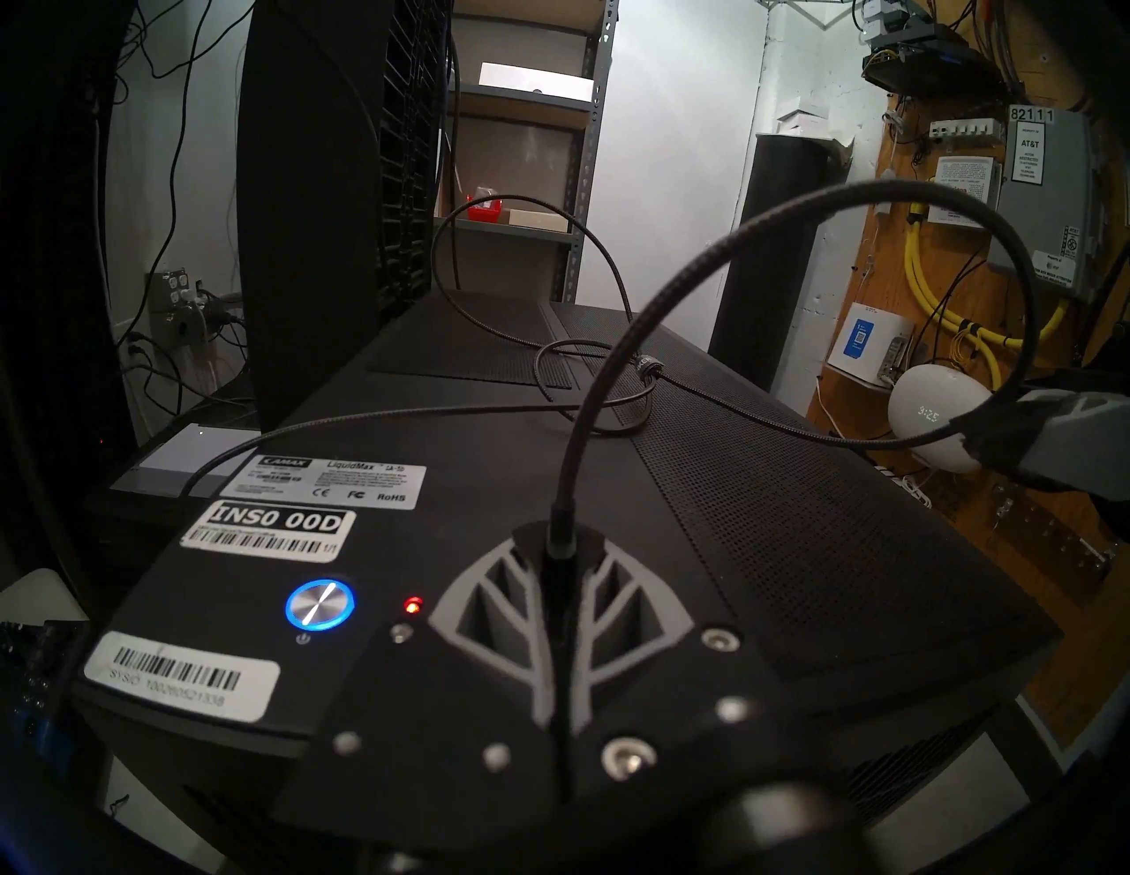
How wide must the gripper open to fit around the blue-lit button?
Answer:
2 cm
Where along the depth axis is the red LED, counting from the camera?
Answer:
11 cm
